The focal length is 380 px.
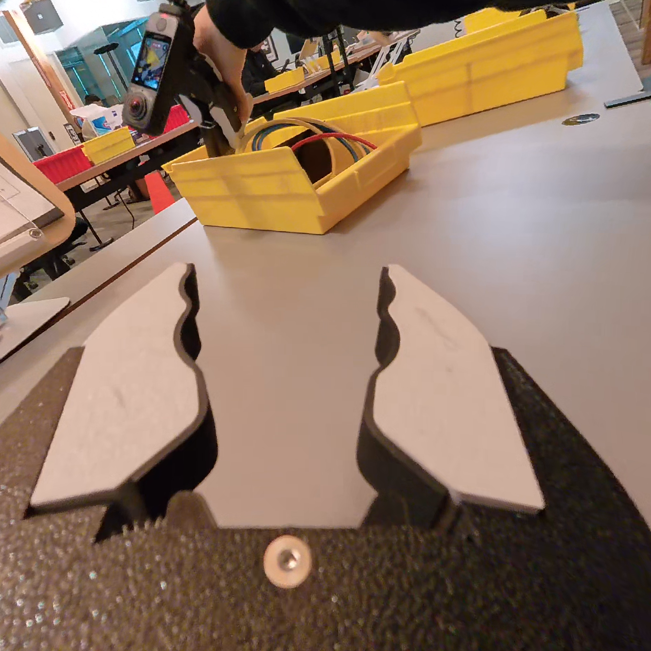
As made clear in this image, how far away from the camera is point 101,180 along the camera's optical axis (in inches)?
71.26

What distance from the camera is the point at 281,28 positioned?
325mm

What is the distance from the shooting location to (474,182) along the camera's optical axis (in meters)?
0.42

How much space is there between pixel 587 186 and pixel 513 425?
0.35 metres

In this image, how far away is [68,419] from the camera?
0.225 ft

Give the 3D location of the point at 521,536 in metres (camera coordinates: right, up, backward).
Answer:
(0.027, -0.030, -0.061)

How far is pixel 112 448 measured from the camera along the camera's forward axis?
0.214 feet

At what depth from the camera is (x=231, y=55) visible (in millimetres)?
374

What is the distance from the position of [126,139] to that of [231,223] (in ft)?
5.76

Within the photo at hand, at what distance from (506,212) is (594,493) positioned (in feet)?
1.08

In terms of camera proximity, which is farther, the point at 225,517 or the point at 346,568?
the point at 225,517

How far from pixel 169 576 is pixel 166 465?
2.0 centimetres

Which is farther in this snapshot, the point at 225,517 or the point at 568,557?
the point at 225,517

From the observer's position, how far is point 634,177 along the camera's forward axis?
335 mm

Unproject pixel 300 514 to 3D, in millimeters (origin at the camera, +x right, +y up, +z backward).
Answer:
(-14, -86, -182)

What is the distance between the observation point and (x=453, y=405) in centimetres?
7.9

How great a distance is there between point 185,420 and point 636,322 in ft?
0.78

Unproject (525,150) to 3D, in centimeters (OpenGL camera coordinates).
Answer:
(22.2, 20.0, -44.5)

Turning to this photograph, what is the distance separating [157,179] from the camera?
324.4 cm

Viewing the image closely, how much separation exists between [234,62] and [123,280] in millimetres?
303
